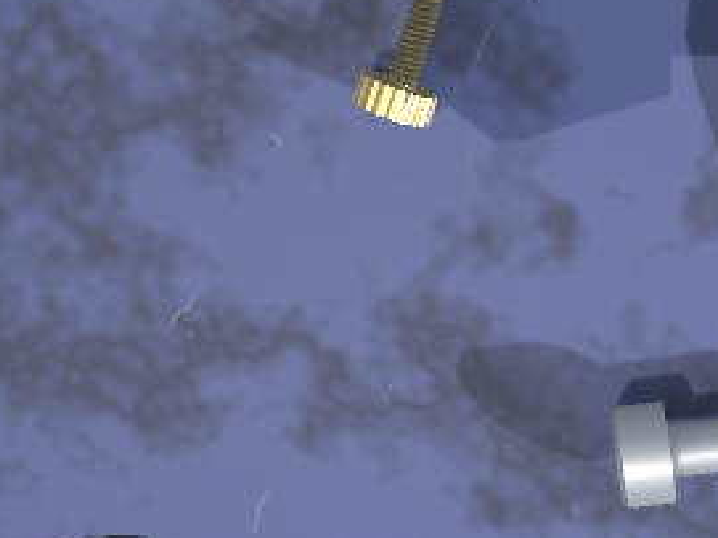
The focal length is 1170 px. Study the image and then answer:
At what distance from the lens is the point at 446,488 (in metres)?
0.238

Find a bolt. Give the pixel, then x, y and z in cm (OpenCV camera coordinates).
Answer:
(708,446), at (6.4, 3.3, 21.1)

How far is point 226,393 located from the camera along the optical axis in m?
0.241

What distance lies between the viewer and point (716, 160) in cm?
21.1

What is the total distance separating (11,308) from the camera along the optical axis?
24.4 cm

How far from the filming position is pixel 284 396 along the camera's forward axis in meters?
0.239

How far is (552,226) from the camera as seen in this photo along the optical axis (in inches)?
8.67
